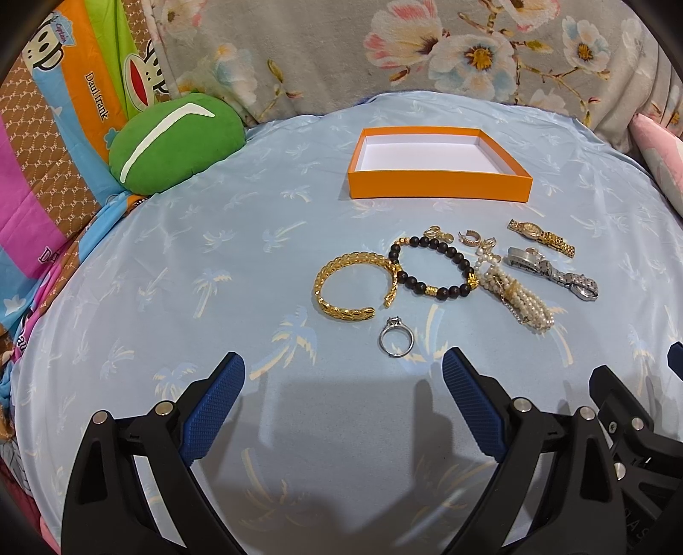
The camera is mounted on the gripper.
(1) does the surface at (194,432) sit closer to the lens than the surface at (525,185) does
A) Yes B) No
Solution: A
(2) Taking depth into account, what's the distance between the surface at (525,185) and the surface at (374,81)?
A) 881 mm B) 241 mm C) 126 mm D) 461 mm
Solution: D
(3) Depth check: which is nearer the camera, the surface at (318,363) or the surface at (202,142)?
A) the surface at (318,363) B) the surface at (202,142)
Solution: A
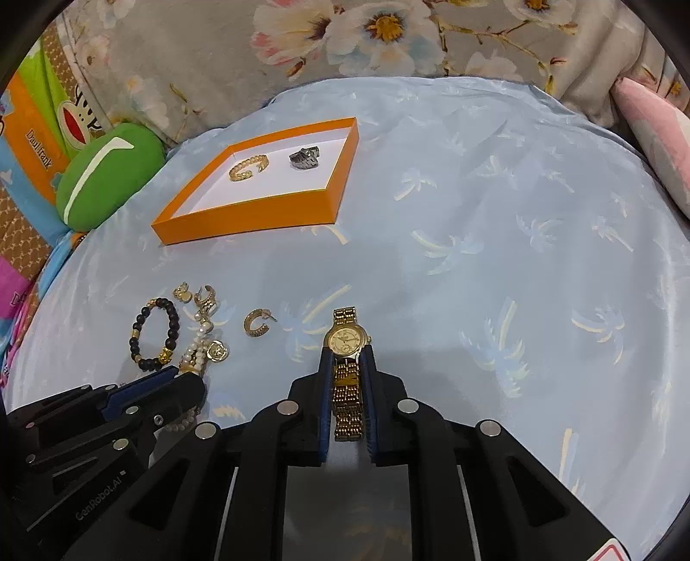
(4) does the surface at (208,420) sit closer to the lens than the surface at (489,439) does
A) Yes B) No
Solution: B
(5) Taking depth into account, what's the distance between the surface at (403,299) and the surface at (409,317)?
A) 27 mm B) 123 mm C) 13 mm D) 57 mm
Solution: C
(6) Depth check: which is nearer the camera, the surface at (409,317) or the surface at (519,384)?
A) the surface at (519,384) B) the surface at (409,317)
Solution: A
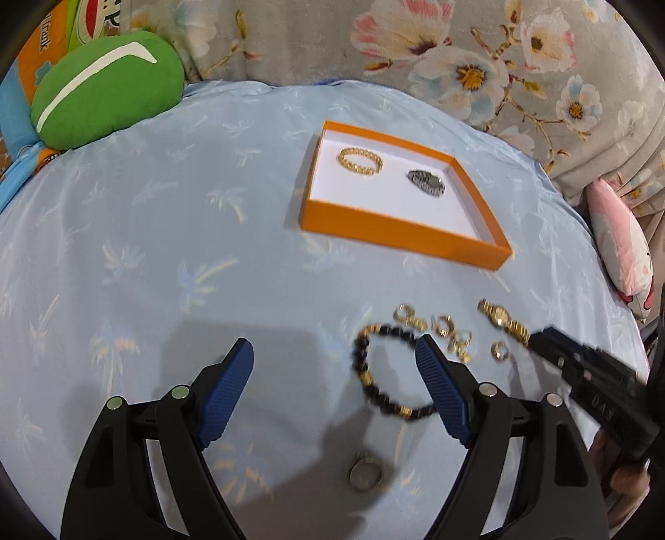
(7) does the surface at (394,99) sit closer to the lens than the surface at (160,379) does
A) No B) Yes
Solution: A
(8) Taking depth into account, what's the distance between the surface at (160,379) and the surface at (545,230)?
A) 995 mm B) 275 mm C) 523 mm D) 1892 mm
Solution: C
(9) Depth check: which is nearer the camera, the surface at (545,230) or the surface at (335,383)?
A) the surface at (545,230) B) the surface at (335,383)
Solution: B
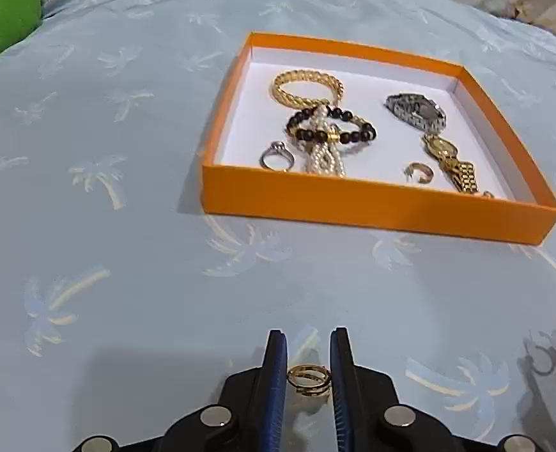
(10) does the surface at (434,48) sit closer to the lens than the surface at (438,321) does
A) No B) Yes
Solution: A
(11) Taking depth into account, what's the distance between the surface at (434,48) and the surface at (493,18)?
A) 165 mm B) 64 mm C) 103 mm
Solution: A
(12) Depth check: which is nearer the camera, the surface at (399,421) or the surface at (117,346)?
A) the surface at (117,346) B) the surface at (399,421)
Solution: B
